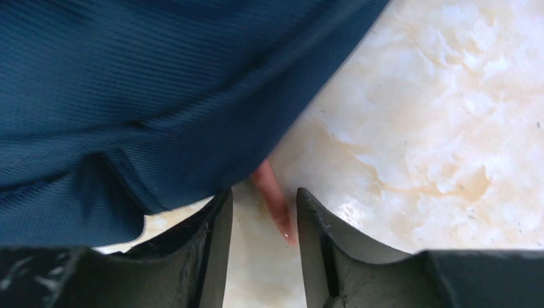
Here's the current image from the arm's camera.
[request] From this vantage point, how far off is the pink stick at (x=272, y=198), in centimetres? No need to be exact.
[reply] 15
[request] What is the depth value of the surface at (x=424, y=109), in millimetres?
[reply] 150
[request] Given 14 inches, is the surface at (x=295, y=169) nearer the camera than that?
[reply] Yes.
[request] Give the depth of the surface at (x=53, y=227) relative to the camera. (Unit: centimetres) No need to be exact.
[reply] 9
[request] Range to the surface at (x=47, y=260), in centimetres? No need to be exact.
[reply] 3
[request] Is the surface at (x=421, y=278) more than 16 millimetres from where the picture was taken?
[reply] Yes.
